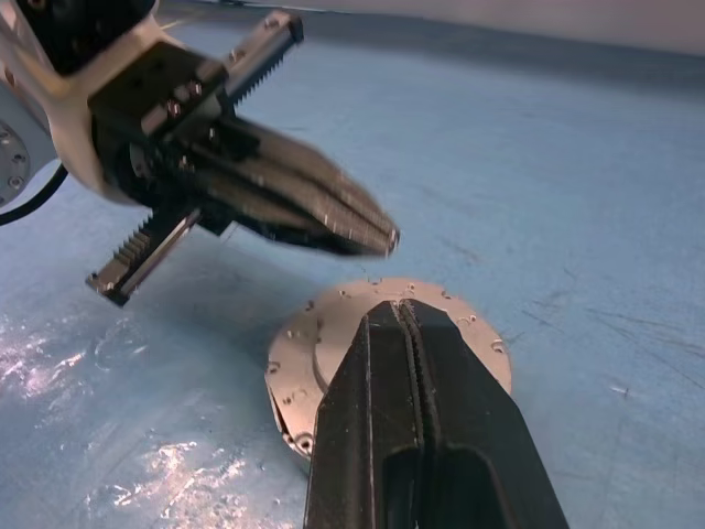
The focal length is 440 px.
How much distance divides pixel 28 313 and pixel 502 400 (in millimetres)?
287

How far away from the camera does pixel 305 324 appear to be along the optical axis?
175mm

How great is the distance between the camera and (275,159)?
0.146m

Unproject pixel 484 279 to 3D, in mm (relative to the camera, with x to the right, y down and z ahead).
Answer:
(83, 10, 264)

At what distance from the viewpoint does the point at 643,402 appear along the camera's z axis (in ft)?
0.657

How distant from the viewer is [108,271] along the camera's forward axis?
0.156 m

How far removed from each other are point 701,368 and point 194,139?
0.838ft

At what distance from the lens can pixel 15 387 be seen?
220 millimetres

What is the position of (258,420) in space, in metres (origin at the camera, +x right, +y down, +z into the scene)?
(-0.043, 0.076, 0.207)

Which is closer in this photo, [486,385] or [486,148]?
[486,385]

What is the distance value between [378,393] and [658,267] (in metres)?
0.269

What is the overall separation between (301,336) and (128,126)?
3.94 inches

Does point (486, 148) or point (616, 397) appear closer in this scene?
point (616, 397)

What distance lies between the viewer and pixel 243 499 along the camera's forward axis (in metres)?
0.180

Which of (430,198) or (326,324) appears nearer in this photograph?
(326,324)

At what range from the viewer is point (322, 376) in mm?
173

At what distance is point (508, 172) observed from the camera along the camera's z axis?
1.121ft

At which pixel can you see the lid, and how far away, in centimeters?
[344,320], 16.8 centimeters
